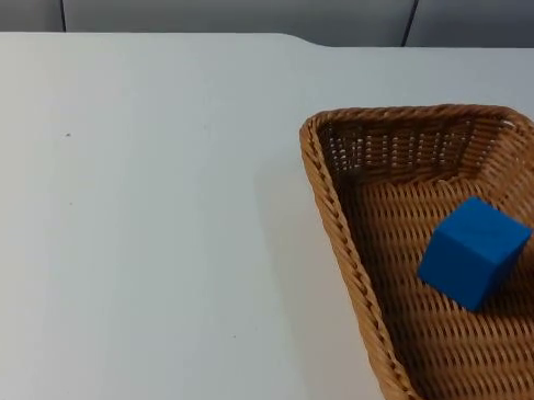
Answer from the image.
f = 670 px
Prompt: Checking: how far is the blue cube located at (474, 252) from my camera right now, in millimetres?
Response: 465

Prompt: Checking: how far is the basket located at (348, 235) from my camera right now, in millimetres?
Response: 473

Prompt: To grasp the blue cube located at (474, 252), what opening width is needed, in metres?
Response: 0.062

